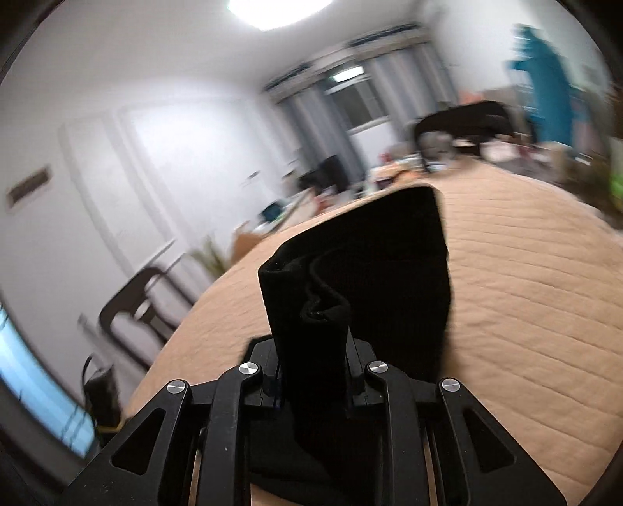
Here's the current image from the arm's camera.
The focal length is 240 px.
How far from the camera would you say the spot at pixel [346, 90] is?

11 feet

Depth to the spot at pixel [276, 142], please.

12 feet

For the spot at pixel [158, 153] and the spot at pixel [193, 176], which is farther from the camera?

the spot at pixel [193, 176]

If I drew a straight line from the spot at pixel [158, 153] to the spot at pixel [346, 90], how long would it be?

11 feet

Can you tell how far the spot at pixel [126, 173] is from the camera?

4 feet

